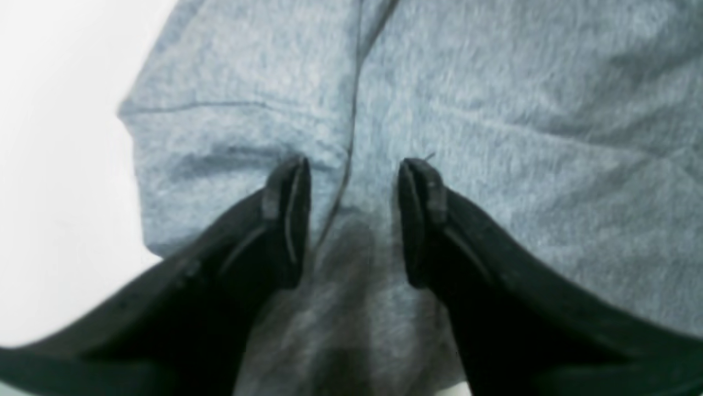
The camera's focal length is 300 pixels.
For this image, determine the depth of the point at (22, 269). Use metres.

0.134m

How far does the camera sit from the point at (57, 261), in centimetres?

13.5cm

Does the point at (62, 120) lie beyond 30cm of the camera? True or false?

False

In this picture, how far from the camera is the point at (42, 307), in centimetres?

13.3cm

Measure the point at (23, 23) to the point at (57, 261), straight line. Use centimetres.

11.6cm

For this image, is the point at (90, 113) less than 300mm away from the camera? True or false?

True

